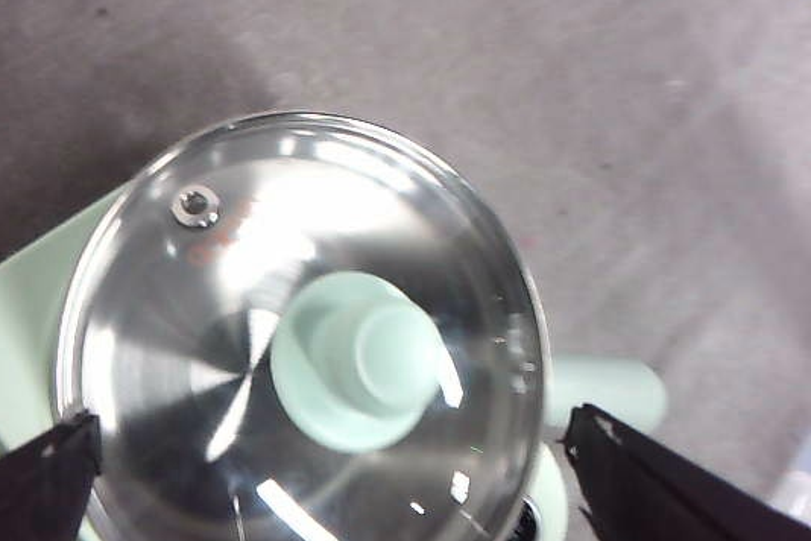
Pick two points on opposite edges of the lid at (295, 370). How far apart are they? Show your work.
Real size ≈ 15.1 cm
Endpoints: (58, 370), (544, 370)
Size in the image = 544 − 58 = 486 px
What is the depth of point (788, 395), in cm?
49.1
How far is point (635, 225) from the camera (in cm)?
46.3
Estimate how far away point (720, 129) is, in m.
0.513
